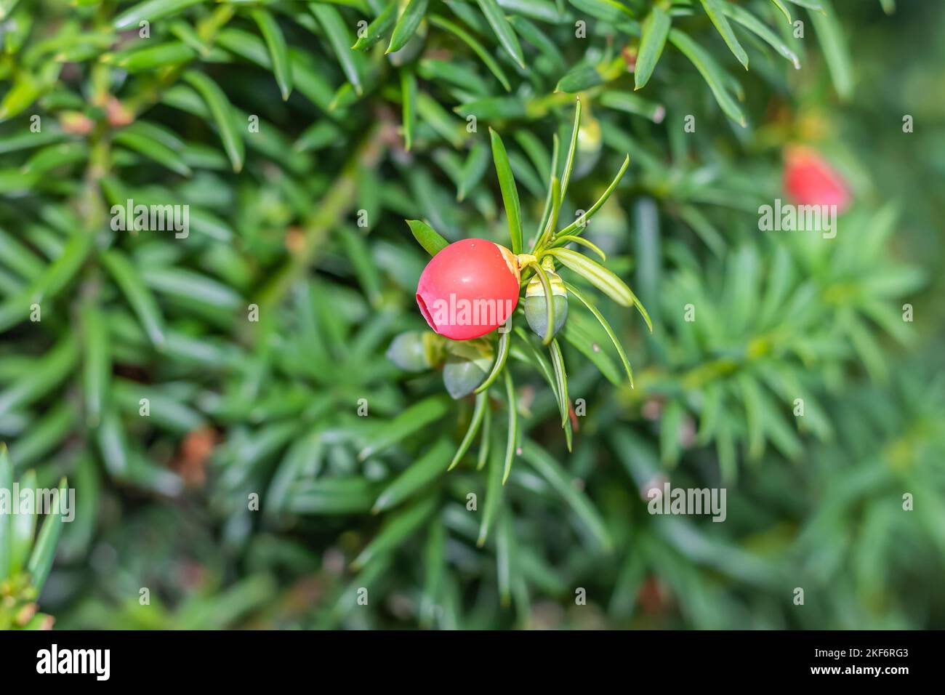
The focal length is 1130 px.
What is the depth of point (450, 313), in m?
0.111
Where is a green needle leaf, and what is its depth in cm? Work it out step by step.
Location: (507, 190)
Edges: (491, 128), (520, 252)
Size in the image = √((520 - 491)² + (252 - 128)²) = 127 px
True size ≈ 1.3 cm
Distance from the camera = focal length · true size / size in the image = 1130 · 1.3 / 127 = 11.6 cm
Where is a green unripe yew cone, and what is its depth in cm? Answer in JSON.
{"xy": [542, 307], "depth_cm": 11.6}
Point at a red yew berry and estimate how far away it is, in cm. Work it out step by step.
Location: (469, 288)
Edges: (427, 323), (511, 254)
Size in the image = √((511 - 427)² + (323 - 254)²) = 109 px
True size ≈ 1.1 cm
Distance from the camera = focal length · true size / size in the image = 1130 · 1.1 / 109 = 11.4 cm
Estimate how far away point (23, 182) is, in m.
0.151
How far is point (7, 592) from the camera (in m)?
0.136
